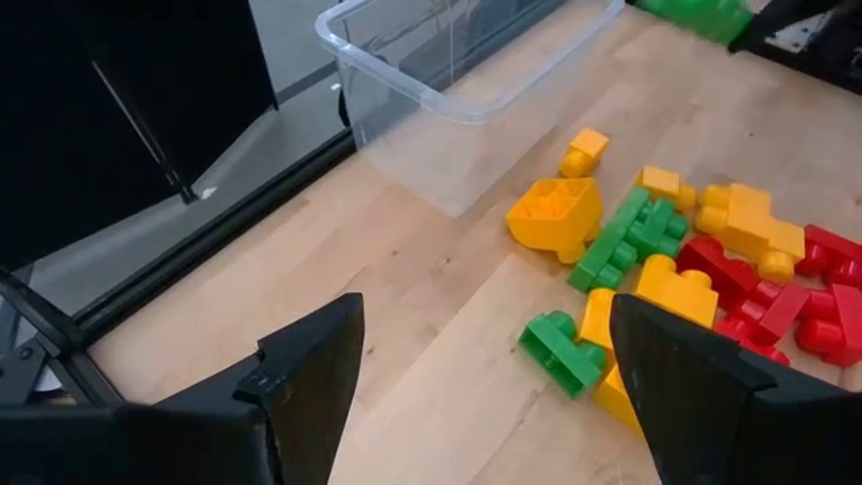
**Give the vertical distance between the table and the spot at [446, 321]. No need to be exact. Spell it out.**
zero millimetres

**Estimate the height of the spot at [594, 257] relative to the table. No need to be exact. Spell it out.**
twenty-nine millimetres

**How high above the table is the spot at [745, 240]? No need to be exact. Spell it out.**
twenty-three millimetres

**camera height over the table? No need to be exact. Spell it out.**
three hundred forty-six millimetres

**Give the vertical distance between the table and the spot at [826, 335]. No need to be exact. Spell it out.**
twenty-one millimetres

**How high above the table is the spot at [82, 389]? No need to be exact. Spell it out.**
seventeen millimetres

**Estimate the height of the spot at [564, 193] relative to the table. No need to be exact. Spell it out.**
fifty millimetres

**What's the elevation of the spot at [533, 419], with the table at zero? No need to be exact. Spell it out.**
zero millimetres

